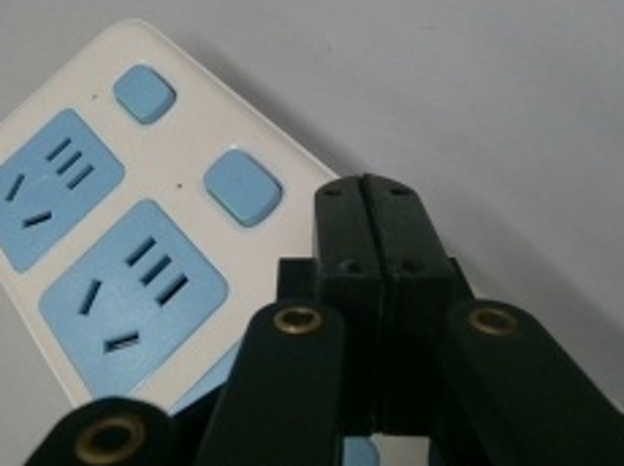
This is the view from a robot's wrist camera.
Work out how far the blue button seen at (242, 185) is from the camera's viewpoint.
The depth is 12 centimetres.
